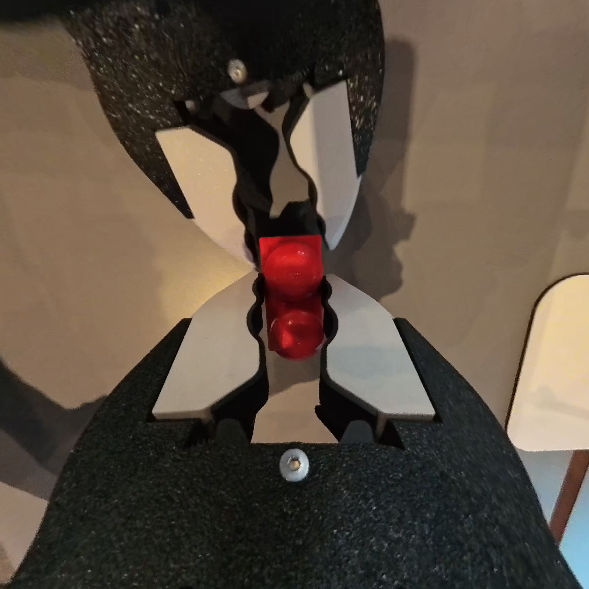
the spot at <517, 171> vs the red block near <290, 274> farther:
the spot at <517, 171>
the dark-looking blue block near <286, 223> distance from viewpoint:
17.7cm
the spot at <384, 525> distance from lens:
4.1cm
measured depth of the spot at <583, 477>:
24.7cm
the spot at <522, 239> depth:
18.3cm
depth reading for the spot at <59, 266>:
18.2cm
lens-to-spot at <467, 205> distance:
17.6cm
